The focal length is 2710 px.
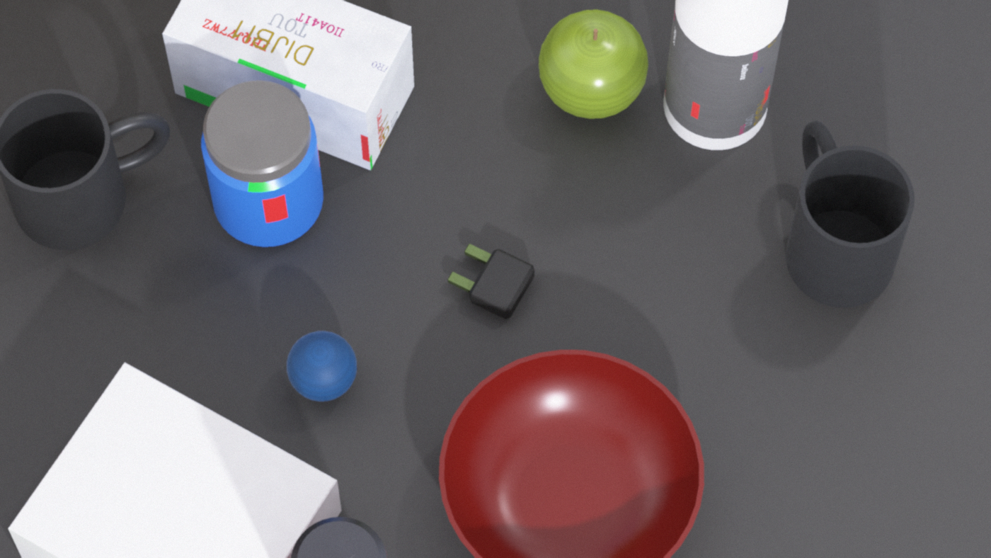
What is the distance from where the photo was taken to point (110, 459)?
1.590m

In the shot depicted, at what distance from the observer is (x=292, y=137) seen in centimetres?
162.6

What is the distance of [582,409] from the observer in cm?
164.9

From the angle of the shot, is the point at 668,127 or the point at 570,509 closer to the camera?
the point at 570,509

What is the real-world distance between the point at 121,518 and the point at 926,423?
49.1 cm

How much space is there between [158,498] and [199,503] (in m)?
0.025

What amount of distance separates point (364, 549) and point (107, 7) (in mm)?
481

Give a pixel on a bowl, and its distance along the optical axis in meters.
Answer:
(571, 462), 1.642 meters

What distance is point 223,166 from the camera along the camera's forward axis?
1622 millimetres

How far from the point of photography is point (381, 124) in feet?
5.617

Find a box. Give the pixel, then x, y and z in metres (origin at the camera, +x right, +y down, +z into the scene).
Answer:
(303, 57), at (-0.119, -0.137, 1.677)

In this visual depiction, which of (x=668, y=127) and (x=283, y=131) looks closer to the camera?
(x=283, y=131)

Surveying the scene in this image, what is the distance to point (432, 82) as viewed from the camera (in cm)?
175.8

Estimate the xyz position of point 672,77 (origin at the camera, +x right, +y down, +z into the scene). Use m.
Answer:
(0.111, -0.126, 1.696)

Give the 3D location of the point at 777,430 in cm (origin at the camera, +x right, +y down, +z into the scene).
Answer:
(17.2, 9.2, 165.5)

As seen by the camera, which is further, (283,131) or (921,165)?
(921,165)

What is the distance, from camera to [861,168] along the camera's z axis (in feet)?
5.449

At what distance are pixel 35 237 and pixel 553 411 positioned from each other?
34.5 centimetres

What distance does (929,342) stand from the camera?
1680 millimetres
